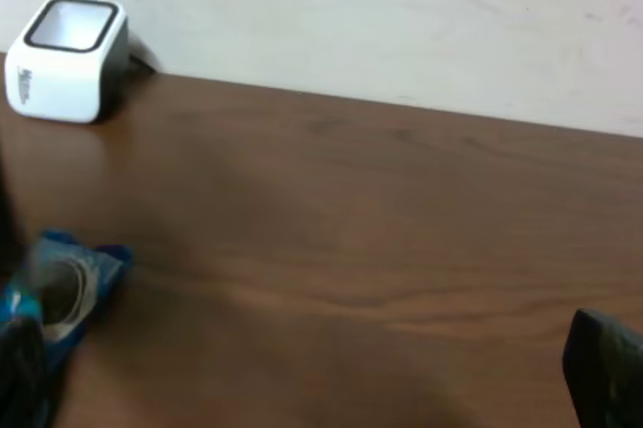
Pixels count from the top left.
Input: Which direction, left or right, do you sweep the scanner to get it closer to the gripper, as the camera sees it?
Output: right
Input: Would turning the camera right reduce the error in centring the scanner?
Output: no
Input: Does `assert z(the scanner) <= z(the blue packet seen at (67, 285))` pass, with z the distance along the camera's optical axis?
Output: no
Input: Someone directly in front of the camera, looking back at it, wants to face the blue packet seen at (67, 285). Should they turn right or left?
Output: right
